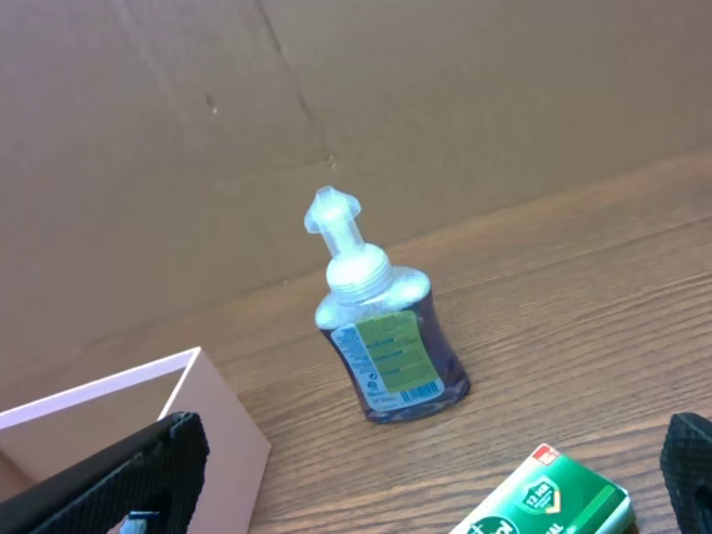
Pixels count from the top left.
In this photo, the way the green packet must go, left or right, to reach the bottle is left.
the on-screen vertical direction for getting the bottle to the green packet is down
